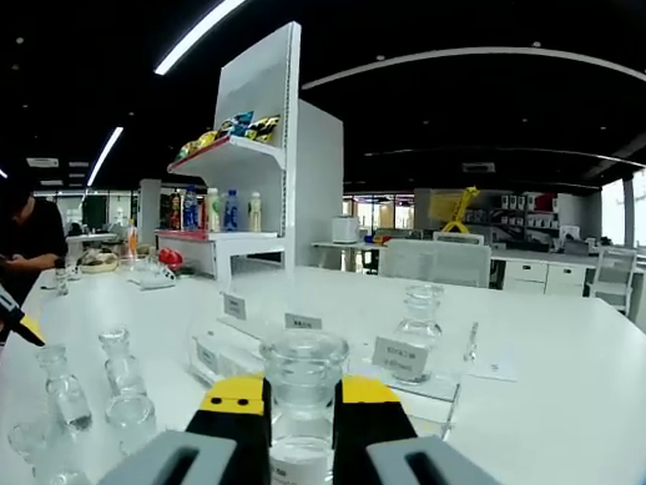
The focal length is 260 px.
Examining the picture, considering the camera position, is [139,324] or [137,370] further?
[139,324]

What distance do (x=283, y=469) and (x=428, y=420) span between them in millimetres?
147

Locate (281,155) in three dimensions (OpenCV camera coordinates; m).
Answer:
(-0.179, -0.384, 1.098)

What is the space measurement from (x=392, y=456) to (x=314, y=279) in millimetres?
935

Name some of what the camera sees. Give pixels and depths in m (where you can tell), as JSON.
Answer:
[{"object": "held bottle", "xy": [301, 415], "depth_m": 0.093}, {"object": "tall white shelf", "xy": [292, 172], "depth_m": 1.151}, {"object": "clear reagent rack", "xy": [394, 367]}]

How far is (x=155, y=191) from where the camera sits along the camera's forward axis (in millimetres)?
7125

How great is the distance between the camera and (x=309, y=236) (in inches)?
121.04

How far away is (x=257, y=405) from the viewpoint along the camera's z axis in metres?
0.076

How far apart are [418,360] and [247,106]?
4.808 feet

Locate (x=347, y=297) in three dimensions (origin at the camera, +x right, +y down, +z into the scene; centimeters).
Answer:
(7.2, 16.0, 75.4)

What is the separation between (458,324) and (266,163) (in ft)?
3.251

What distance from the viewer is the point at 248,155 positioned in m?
1.048

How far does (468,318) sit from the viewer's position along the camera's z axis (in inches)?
21.22

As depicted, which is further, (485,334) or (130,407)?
(485,334)

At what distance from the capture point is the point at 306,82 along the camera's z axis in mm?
2892

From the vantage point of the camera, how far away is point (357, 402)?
0.079m

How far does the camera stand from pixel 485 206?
4788 millimetres

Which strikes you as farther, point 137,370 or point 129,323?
point 129,323
